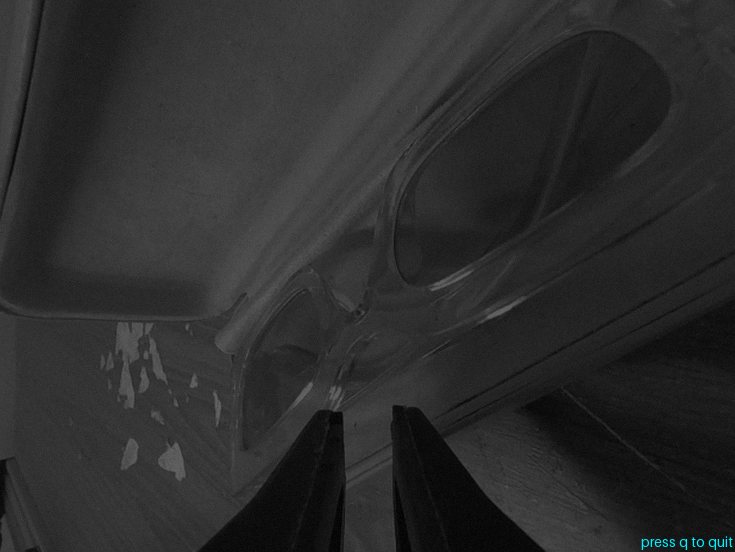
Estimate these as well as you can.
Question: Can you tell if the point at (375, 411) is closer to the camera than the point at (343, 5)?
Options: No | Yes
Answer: No

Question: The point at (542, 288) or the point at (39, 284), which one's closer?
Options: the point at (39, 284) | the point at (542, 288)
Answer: the point at (542, 288)

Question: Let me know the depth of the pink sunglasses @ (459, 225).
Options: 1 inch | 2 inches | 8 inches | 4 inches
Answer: 4 inches

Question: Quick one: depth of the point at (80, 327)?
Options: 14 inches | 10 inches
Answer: 14 inches

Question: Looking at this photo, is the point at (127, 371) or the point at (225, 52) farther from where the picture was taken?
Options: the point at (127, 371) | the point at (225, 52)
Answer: the point at (127, 371)

